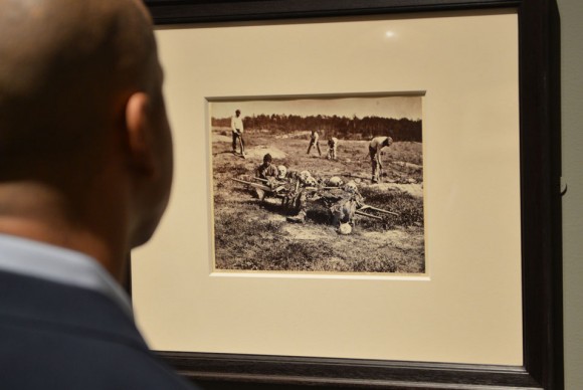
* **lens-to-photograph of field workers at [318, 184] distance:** 100.3 cm
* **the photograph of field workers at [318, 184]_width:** 22.0 cm
